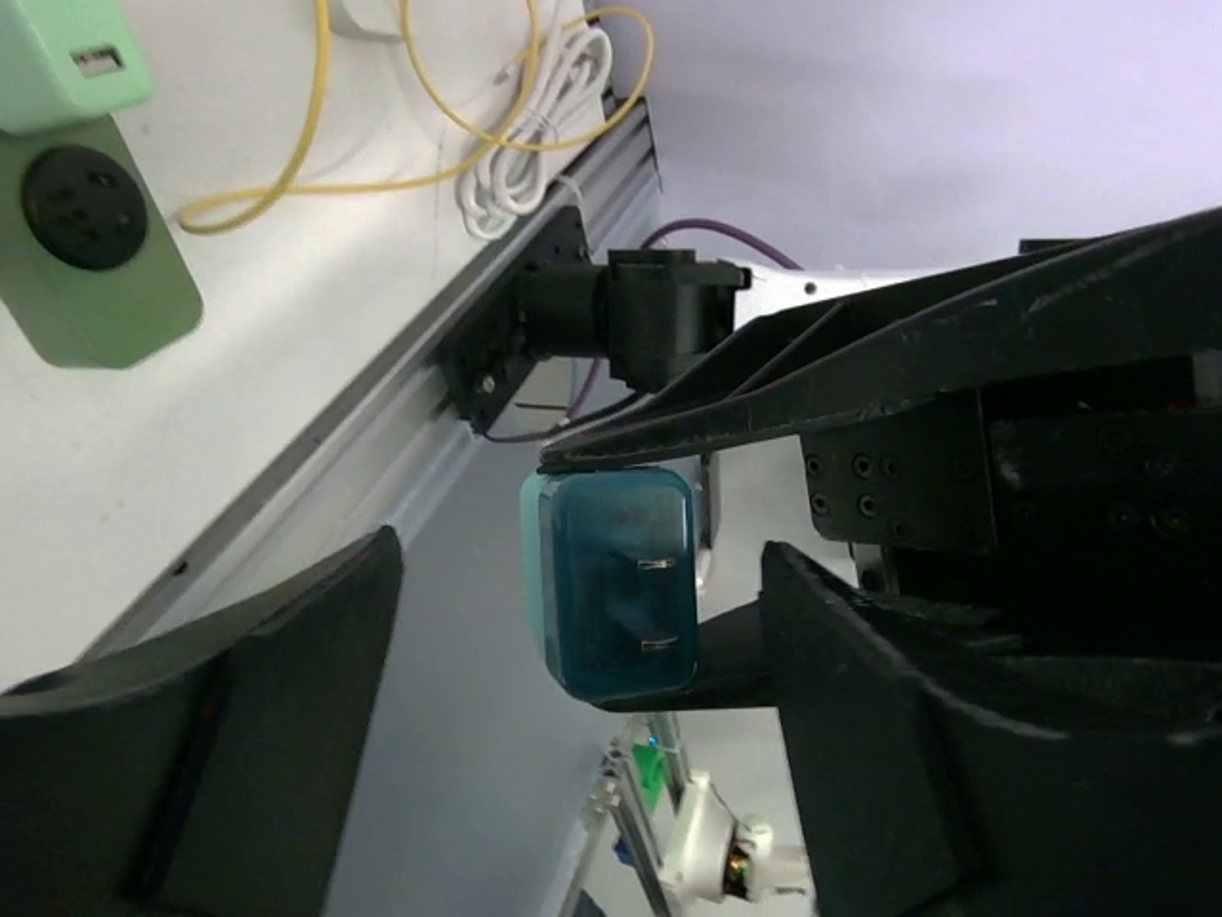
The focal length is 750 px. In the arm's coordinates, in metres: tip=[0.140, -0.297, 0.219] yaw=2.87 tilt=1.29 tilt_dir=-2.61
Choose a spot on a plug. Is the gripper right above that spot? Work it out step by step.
Plug: at (608, 575)
Going straight down, the gripper lands at: (578, 552)
Gap right in the image ~ -0.014 m (measured parallel to the ground, though from here the point appears right of the landing spot)
Gap up in the image ~ 0.000 m
Image right, in the arm's axes = (cos(yaw), sin(yaw)) = (cos(2.87), sin(2.87)) = (-0.963, 0.268)
Image up, in the arm's axes = (-sin(yaw), cos(yaw)) = (-0.268, -0.963)
Move = gap right * image right + gap up * image up = -0.014 * (-0.963, 0.268) + 0.000 * (-0.268, -0.963) = (0.013, -0.004) m
Goal = tip + move = (0.140, -0.297) + (0.013, -0.004) = (0.153, -0.301) m
Distance to move = sqrt(0.013**2 + (-0.004)**2) = 0.014 m
Lined up (within 0.02 m)? 0.014 < 0.02, so yes
